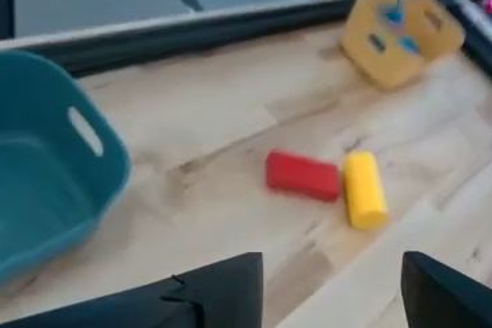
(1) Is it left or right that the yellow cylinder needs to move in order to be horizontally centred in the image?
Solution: left
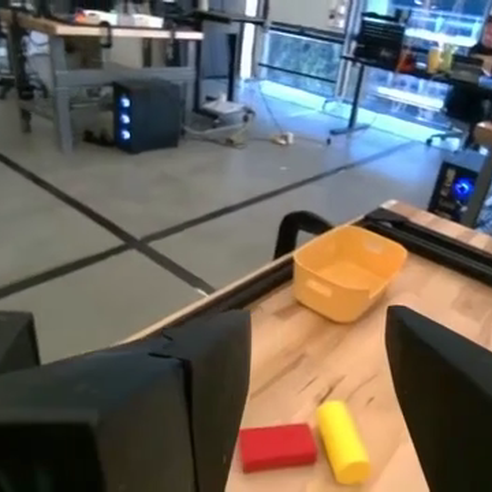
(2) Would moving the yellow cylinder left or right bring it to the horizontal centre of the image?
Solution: left
